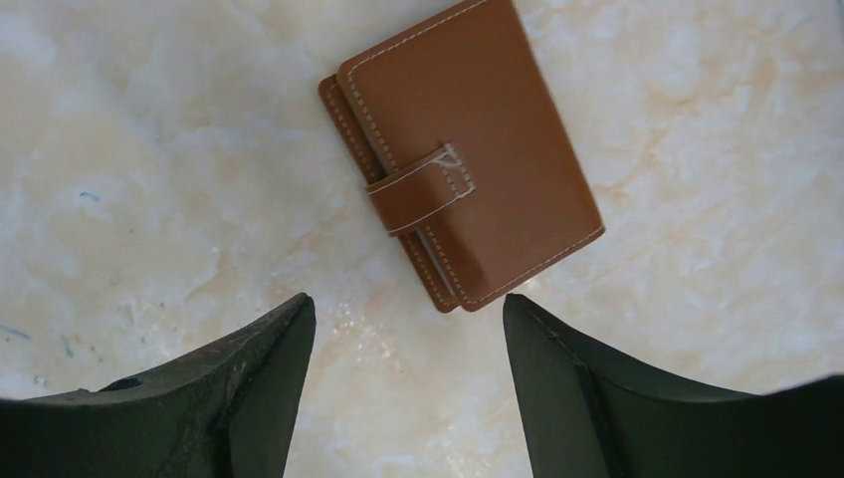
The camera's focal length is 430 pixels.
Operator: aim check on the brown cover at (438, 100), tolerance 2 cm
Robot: No
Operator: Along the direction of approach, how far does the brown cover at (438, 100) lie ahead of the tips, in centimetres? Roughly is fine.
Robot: 6 cm
